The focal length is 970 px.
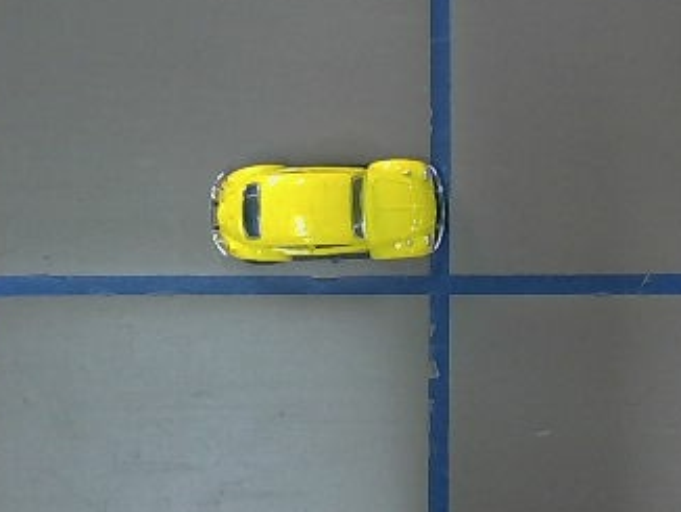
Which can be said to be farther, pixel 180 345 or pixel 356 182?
pixel 180 345

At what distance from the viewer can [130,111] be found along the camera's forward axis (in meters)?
0.49

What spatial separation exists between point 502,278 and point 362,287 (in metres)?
0.07

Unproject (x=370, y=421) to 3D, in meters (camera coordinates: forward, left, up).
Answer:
(0.482, -0.015, -0.083)

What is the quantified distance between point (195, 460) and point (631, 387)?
22.0 cm

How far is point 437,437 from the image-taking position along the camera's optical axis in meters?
0.48

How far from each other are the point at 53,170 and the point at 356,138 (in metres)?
0.15

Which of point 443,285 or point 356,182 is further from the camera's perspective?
point 443,285

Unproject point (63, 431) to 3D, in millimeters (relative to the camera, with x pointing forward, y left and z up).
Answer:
(487, 140, -89)

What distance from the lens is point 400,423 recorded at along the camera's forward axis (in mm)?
481

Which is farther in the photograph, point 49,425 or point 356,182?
point 49,425

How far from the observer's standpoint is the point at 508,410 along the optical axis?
0.48 meters

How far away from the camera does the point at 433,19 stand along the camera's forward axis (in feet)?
1.58

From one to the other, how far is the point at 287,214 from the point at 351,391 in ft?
0.33

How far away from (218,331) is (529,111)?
0.19 meters

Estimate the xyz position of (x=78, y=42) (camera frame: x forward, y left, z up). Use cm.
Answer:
(49.0, 13.1, 10.7)

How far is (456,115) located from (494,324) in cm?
10.5

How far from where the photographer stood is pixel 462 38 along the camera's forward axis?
483 millimetres

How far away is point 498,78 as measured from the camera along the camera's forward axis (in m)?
0.48

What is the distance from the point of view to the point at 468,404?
480mm

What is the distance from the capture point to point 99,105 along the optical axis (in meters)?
0.49
